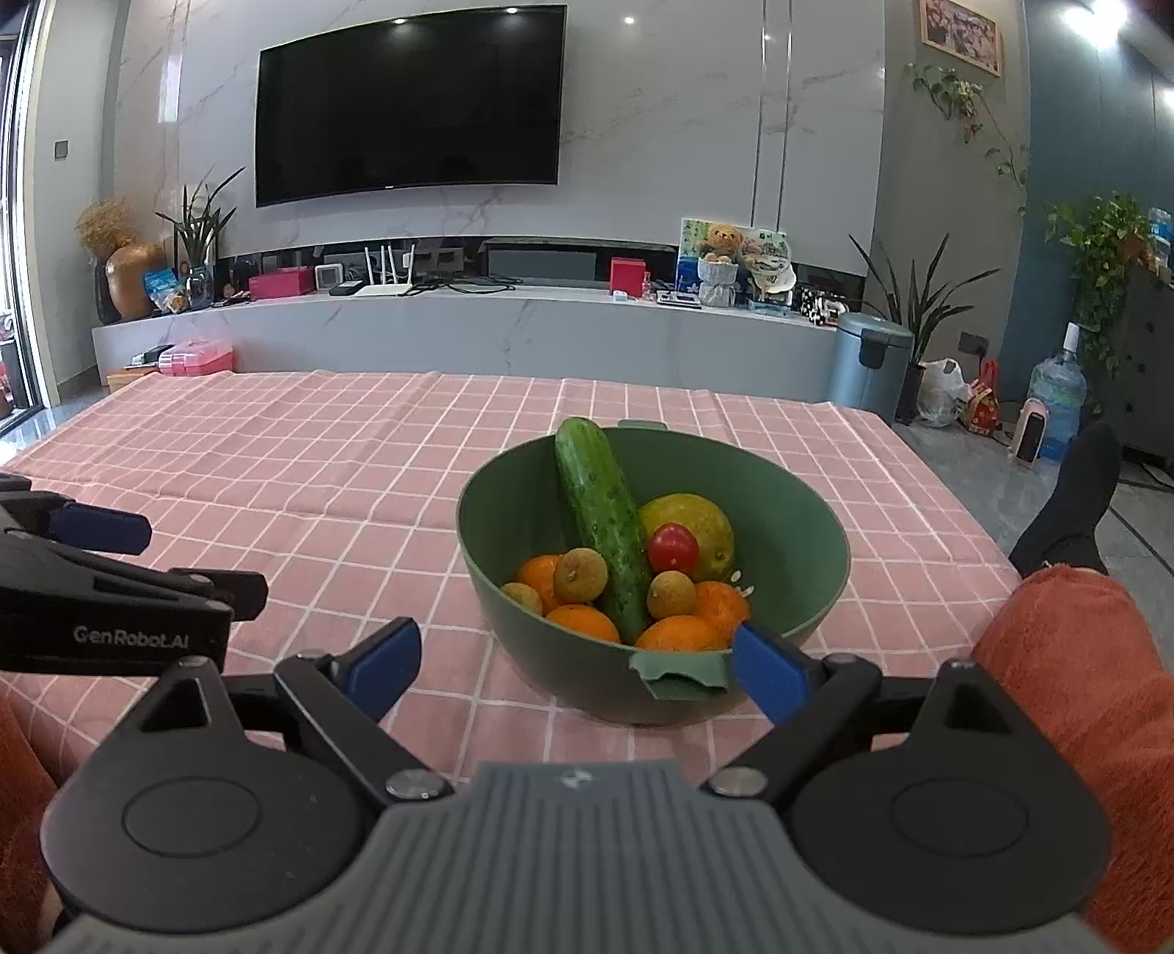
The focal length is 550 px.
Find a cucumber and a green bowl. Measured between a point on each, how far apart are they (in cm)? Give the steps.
Cucumber: pixel (602, 514), depth ≈ 28.1 cm
Green bowl: pixel (808, 558), depth ≈ 27.6 cm
Gap in the image plane ≈ 11.3 cm
Depth gap = 28.1 - 27.6 = 0.5 cm
Total distance = √(gap in the image plane² + depth gap²) = √(11.3² + 0.5²) = 11.3 cm
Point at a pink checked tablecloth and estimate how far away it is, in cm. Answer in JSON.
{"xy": [331, 470], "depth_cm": 44.0}
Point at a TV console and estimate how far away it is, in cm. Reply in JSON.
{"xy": [478, 323], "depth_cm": 170.4}
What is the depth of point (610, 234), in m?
1.767
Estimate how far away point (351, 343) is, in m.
1.750
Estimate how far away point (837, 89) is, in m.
1.387
